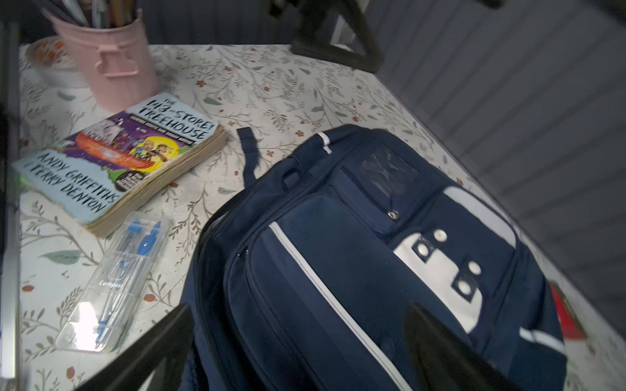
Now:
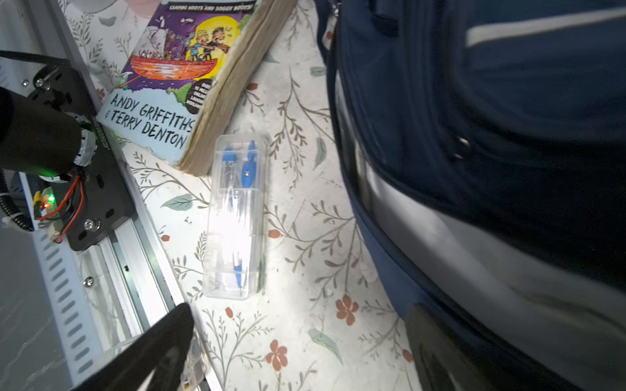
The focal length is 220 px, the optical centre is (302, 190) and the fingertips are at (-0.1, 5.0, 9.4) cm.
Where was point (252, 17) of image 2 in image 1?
[189, 150]
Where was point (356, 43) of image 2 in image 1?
[256, 193]
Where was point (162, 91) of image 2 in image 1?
[97, 166]
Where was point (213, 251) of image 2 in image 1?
[81, 304]
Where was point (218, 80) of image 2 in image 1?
[150, 176]
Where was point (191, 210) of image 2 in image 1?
[73, 265]
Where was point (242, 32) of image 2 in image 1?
[179, 155]
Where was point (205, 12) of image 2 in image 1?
[157, 131]
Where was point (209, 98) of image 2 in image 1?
[138, 186]
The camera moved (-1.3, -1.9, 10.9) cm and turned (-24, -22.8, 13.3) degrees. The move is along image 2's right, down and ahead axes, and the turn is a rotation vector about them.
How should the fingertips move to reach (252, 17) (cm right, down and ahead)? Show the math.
Same point in image 1: (189, 150)
Lens distortion: small, but non-square pixels can throw off triangulation
Estimated depth ≈ 18.0 cm
Right of the camera ≈ -4.0 cm
Down from the camera ≈ -13.3 cm
From the fingertips = (right, down, depth) − fingertips = (-4.0, -13.3, 18.0) − (-0.1, 5.0, 9.4) = (-3.9, -18.3, 8.6) cm
Would closing now pinch that exact spot? no
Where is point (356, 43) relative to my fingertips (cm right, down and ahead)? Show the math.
Same point in image 1: (256, 193)
Lens distortion: small, but non-square pixels can throw off triangulation
Estimated depth ≈ 14.5 cm
Right of the camera ≈ 3.6 cm
Down from the camera ≈ -9.1 cm
From the fingertips = (right, down, depth) − fingertips = (3.6, -9.1, 14.5) − (-0.1, 5.0, 9.4) = (3.7, -14.1, 5.1) cm
Would closing now pinch that exact spot? no
